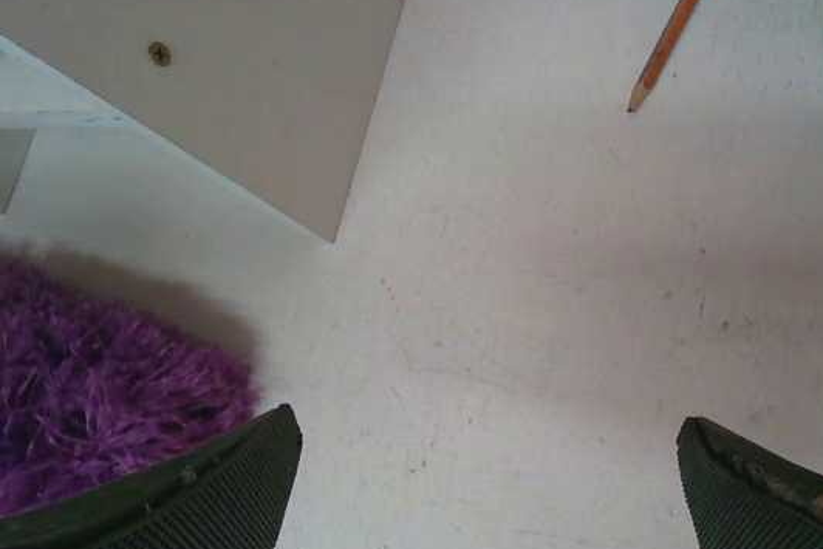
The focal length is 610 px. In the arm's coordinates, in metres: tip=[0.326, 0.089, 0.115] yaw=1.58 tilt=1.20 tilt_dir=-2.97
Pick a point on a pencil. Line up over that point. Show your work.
Pencil: pixel (672, 25)
Spot straight below the gripper: (592, 471)
Error right in the picture: about 0.047 m
Error up in the picture: about 0.192 m
Picture right, in the arm's axes = (cos(yaw), sin(yaw)) = (cos(1.58), sin(1.58)) = (-0.009, 1.000)
Picture up, in the arm's axes = (-sin(yaw), cos(yaw)) = (-1.000, -0.009)
Move = error right * picture right + error up * picture up = 0.047 * (-0.009, 1.000) + 0.192 * (-1.000, -0.009) = (-0.192, 0.045) m
Goal = tip + move = (0.326, 0.089) + (-0.192, 0.045) = (0.134, 0.134) m
Distance to move = sqrt((-0.192)^2 + 0.045^2) = 0.197 m
Lined up to begin with (within 0.02 m)? 0.197 >= 0.02, so no
